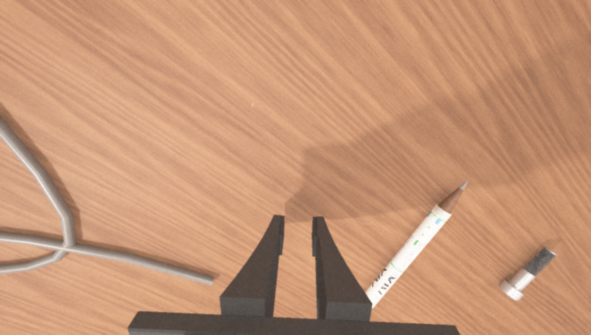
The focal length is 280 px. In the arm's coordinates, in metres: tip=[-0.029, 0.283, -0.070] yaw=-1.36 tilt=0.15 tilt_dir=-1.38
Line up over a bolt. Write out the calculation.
Bolt: at (527, 273)
Spot straight below the gripper: (296, 216)
Error right in the image ≈ 0.143 m
Error up in the image ≈ -0.045 m
Image right, in the arm's axes = (cos(yaw), sin(yaw)) = (cos(-1.36), sin(-1.36)) = (0.209, -0.978)
Image up, in the arm's axes = (-sin(yaw), cos(yaw)) = (0.978, 0.209)
Move = error right × image right + error up × image up = 0.143 × (0.209, -0.978) + (-0.045) × (0.978, 0.209) = (-0.014, -0.149) m
New position = tip + move = (-0.029, 0.283) + (-0.014, -0.149) = (-0.043, 0.134) m
Distance to move = √((-0.014)² + (-0.149)²) = 0.150 m
Already lined up (within 0.02 m)? 0.150 ≥ 0.02, so no
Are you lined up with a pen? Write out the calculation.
Pen: at (414, 246)
Spot straight below the gripper: (296, 216)
Error right in the image ≈ 0.065 m
Error up in the image ≈ -0.018 m
Image right, in the arm's axes = (cos(yaw), sin(yaw)) = (cos(-1.36), sin(-1.36)) = (0.209, -0.978)
Image up, in the arm's axes = (-sin(yaw), cos(yaw)) = (0.978, 0.209)
Move = error right × image right + error up × image up = 0.065 × (0.209, -0.978) + (-0.018) × (0.978, 0.209) = (-0.004, -0.067) m
New position = tip + move = (-0.029, 0.283) + (-0.004, -0.067) = (-0.033, 0.216) m
Distance to move = √((-0.004)² + (-0.067)²) = 0.067 m
Lined up (within 0.02 m)? 0.067 ≥ 0.02, so no
